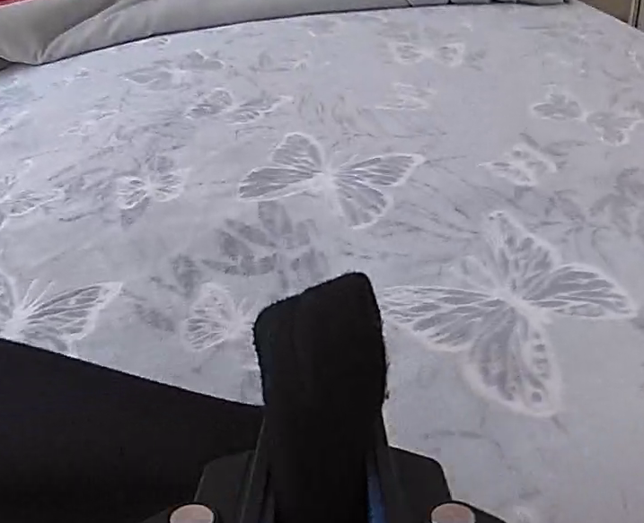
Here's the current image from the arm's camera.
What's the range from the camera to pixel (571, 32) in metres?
0.759 meters
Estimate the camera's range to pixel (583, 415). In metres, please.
0.257 meters
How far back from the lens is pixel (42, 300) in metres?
0.353 meters
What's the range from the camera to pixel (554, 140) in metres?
0.485 meters
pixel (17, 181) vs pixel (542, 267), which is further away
pixel (17, 181)
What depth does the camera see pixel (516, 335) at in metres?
0.305 meters
